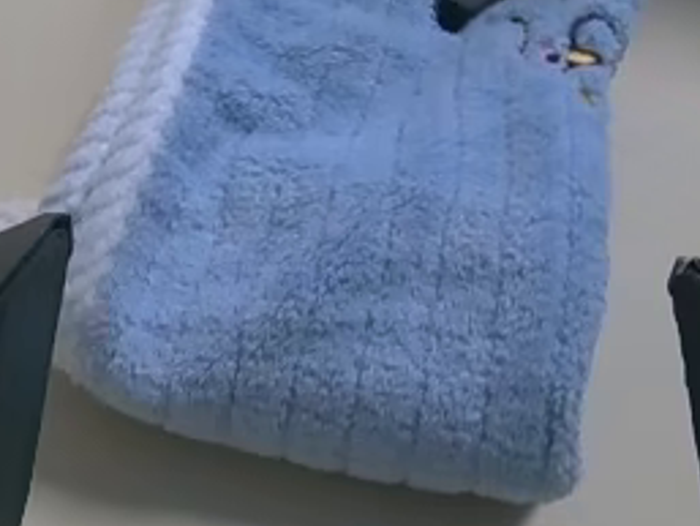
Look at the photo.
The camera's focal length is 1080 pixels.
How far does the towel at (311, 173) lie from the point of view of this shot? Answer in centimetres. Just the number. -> 25.7
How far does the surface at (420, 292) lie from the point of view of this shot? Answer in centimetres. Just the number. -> 23.5
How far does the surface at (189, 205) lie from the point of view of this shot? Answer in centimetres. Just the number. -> 25.0
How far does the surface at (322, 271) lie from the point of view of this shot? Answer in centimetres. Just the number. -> 23.7
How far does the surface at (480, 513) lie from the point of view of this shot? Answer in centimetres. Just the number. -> 24.6
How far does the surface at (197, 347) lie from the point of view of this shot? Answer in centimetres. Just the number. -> 22.8
